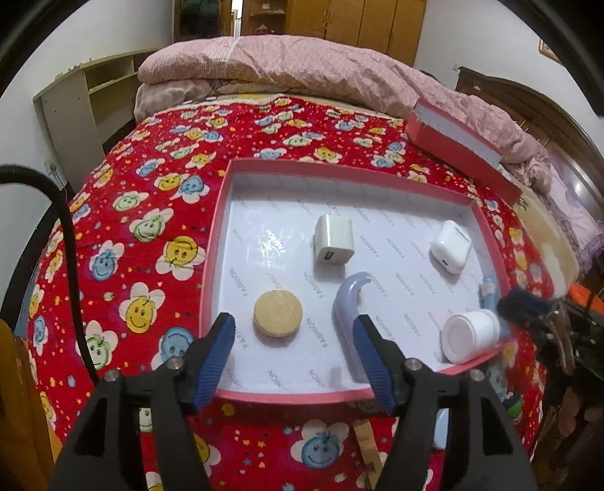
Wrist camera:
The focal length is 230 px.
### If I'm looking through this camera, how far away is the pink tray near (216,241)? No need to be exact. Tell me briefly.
From the lens, the pink tray near (216,241) is about 0.15 meters away.

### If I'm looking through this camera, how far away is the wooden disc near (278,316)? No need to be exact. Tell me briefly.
From the lens, the wooden disc near (278,316) is about 0.14 meters away.

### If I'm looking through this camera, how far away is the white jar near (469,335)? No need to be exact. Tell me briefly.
From the lens, the white jar near (469,335) is about 0.13 meters away.

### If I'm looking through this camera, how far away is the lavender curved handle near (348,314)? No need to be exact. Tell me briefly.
From the lens, the lavender curved handle near (348,314) is about 0.14 meters away.

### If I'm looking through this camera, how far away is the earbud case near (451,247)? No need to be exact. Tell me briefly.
From the lens, the earbud case near (451,247) is about 0.18 meters away.

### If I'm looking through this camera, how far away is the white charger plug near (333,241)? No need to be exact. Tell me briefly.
From the lens, the white charger plug near (333,241) is about 0.16 meters away.

